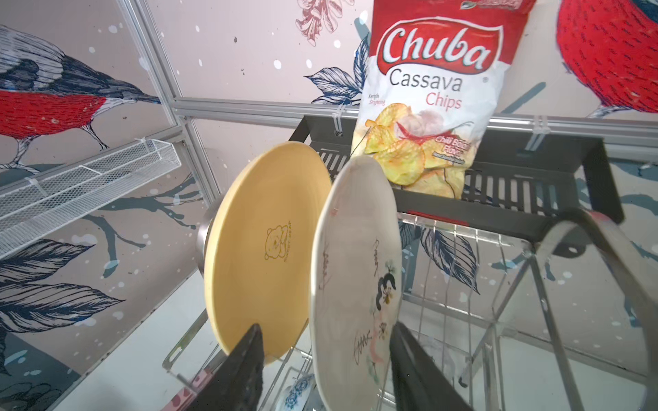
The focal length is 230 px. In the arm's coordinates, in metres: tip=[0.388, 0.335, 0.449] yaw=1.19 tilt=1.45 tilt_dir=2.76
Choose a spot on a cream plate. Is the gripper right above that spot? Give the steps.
Cream plate: at (355, 271)
Spot straight below the gripper: (331, 398)
Error right in the image ≈ 0.024 m
Error up in the image ≈ 0.093 m
Image right, in the arm's axes = (cos(yaw), sin(yaw)) = (cos(1.19), sin(1.19)) = (0.372, 0.928)
Image up, in the arm's axes = (-sin(yaw), cos(yaw)) = (-0.928, 0.372)
Move = error right × image right + error up × image up = 0.024 × (0.372, 0.928) + 0.093 × (-0.928, 0.372) = (-0.077, 0.057) m
Goal = tip + move = (0.388, 0.335) + (-0.077, 0.057) = (0.311, 0.392) m
Length of the move = √((-0.077)² + 0.057²) = 0.096 m
Lined up (within 0.02 m)? 0.096 ≥ 0.02, so no
